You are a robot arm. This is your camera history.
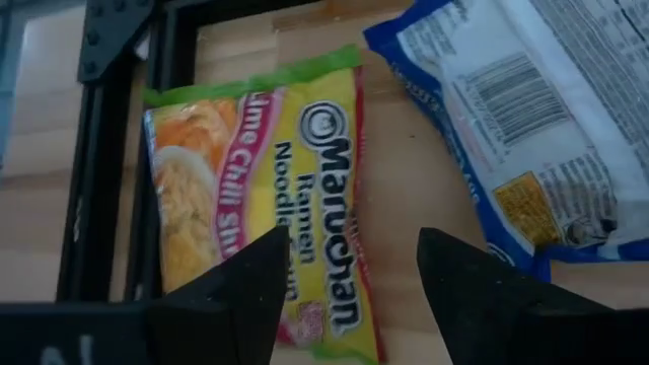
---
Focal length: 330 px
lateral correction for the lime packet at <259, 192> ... Left
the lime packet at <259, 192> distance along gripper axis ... 3.1 cm
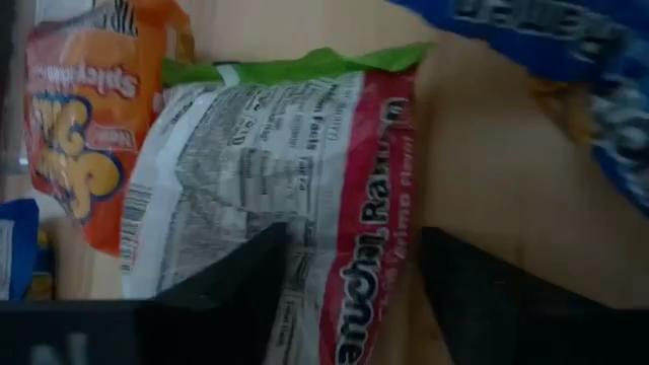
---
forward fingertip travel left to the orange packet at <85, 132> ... 3.3 cm
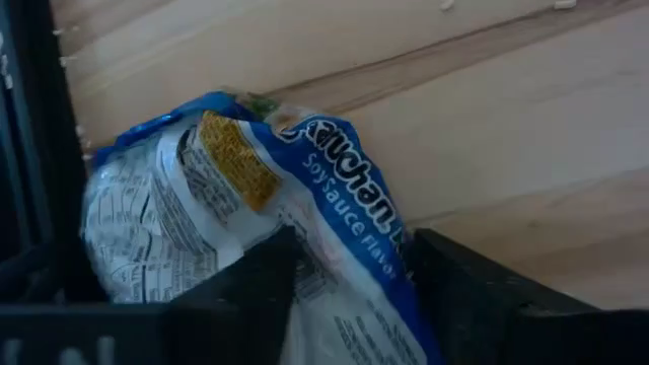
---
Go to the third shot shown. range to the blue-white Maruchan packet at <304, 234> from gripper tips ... 2.1 cm
